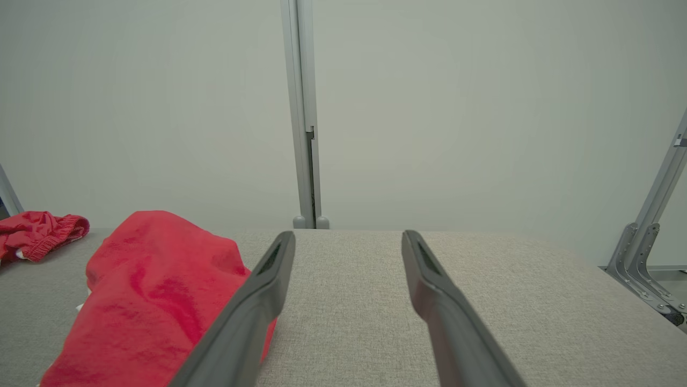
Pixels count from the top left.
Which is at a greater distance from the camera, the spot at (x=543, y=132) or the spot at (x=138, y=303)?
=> the spot at (x=543, y=132)
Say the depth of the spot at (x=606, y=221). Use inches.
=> 30.0 inches
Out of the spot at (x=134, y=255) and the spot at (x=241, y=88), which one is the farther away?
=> the spot at (x=241, y=88)
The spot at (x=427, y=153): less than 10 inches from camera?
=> no
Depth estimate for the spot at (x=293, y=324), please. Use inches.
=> 10.2 inches
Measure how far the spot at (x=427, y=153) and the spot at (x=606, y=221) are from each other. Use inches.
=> 23.3 inches
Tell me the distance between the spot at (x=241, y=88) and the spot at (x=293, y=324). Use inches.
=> 25.1 inches
